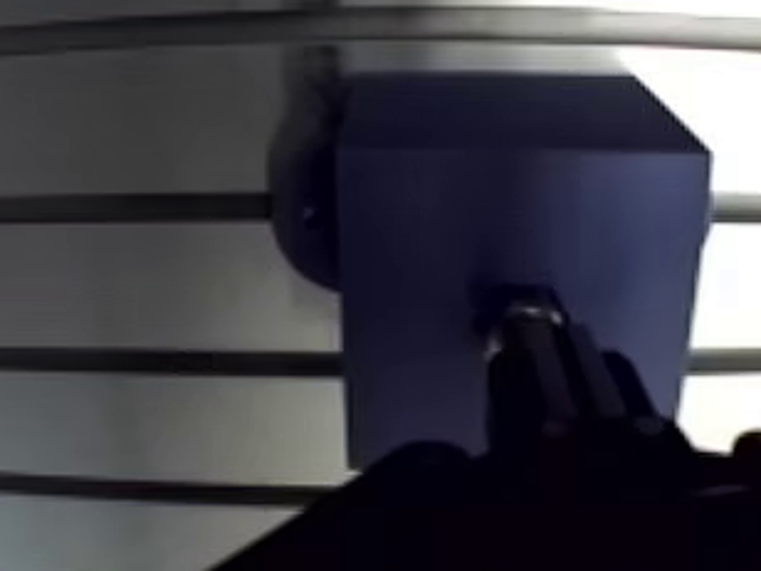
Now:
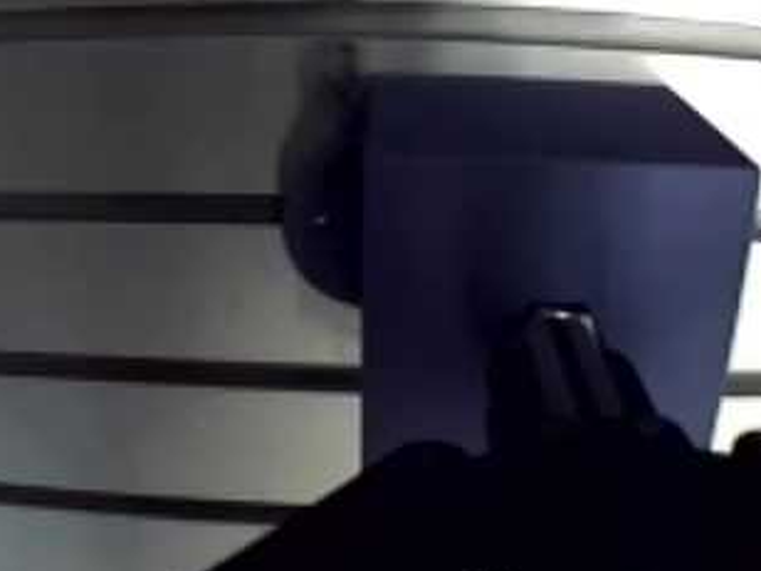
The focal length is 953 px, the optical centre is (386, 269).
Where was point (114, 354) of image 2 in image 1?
[119, 347]
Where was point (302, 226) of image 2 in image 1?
[291, 220]
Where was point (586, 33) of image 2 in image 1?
[558, 28]
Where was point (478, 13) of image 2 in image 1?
[452, 14]
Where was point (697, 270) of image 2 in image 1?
[658, 254]
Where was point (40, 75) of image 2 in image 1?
[40, 85]
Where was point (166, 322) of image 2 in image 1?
[168, 315]
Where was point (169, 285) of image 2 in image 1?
[169, 280]
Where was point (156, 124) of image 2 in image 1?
[152, 128]
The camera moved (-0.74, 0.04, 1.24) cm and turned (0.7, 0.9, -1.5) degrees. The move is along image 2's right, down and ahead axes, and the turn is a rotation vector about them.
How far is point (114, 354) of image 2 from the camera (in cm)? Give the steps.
Same point in image 1: (119, 347)
Lens distortion: too large to triangulate
Depth by eye ≈ 26.4 cm
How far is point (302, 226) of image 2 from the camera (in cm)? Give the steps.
Same point in image 1: (291, 220)
Lens distortion: small
With the camera's turn undone = (291, 220) rotated by (-0.7, -0.9, 1.5) degrees = (277, 229)
Shift in x = 277 - 302 = -25 px
Pixels from centre = 277 - 386 = -109 px
Depth = (focal length × move right - pixels from centre × move ahead) / shift = (953 × (-0.74) - (-109) × 1.24) / (-25) = (-705.22 - (-135.16)) / (-25) = -570.06 / (-25) = 22.8 cm
